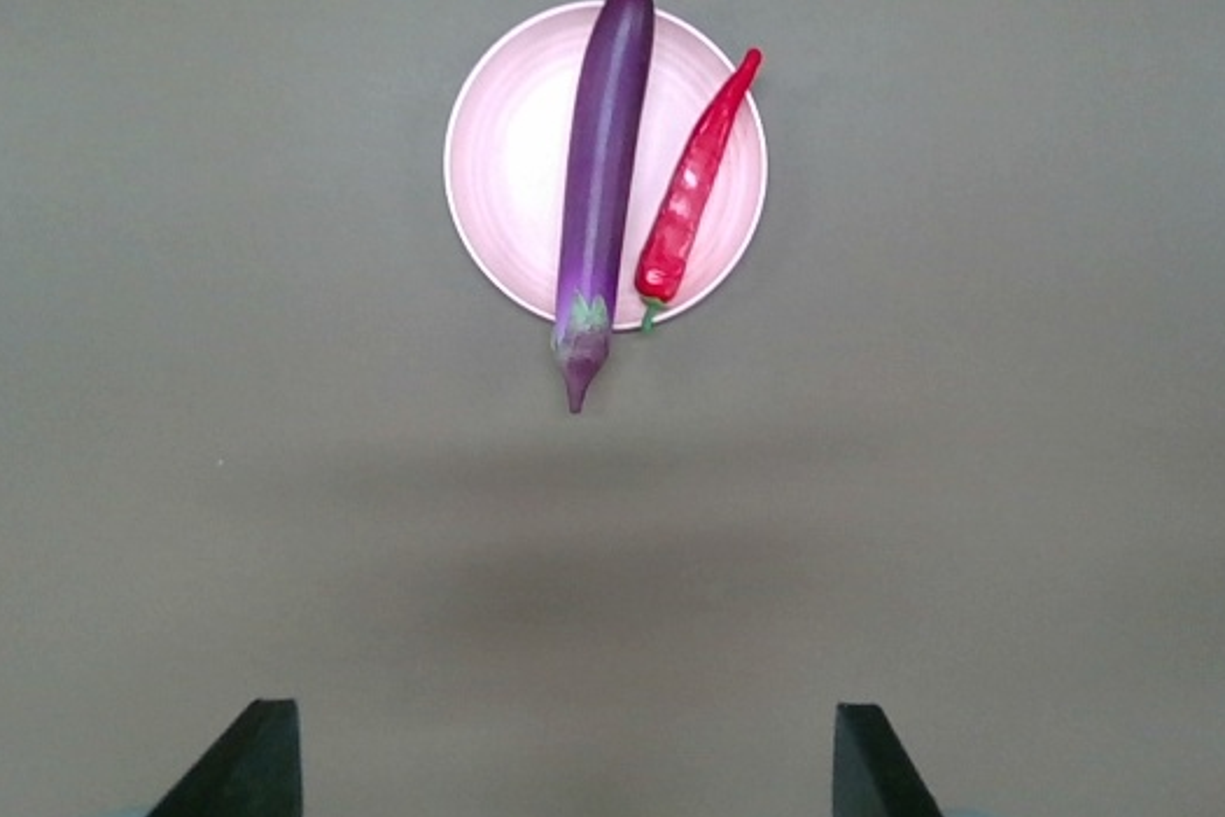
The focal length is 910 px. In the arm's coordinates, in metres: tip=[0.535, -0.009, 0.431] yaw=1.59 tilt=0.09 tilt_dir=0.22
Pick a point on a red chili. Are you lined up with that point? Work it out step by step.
Red chili: pixel (670, 243)
Where the gripper would land: (599, 366)
Offset right in the picture ≈ 0.046 m
Offset up in the picture ≈ 0.073 m
Picture right, in the arm's axes = (cos(yaw), sin(yaw)) = (cos(1.59), sin(1.59)) = (-0.019, 1.000)
Picture up, in the arm's axes = (-sin(yaw), cos(yaw)) = (-1.000, -0.019)
Move = offset right × picture right + offset up × picture up = 0.046 × (-0.019, 1.000) + 0.073 × (-1.000, -0.019) = (-0.074, 0.045) m
New position = tip + move = (0.535, -0.009) + (-0.074, 0.045) = (0.461, 0.036) m
Distance to move = √((-0.074)² + 0.045²) = 0.087 m
Lined up (within 0.02 m)? 0.087 ≥ 0.02, so no
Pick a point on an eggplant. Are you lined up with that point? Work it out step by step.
Eggplant: pixel (617, 54)
Where the gripper would land: (599, 366)
Offset right in the picture ≈ 0.017 m
Offset up in the picture ≈ 0.183 m
Picture right, in the arm's axes = (cos(yaw), sin(yaw)) = (cos(1.59), sin(1.59)) = (-0.019, 1.000)
Picture up, in the arm's axes = (-sin(yaw), cos(yaw)) = (-1.000, -0.019)
Move = offset right × picture right + offset up × picture up = 0.017 × (-0.019, 1.000) + 0.183 × (-1.000, -0.019) = (-0.183, 0.014) m
New position = tip + move = (0.535, -0.009) + (-0.183, 0.014) = (0.352, 0.005) m
Distance to move = √((-0.183)² + 0.014²) = 0.184 m
Lined up (within 0.02 m)? 0.184 ≥ 0.02, so no
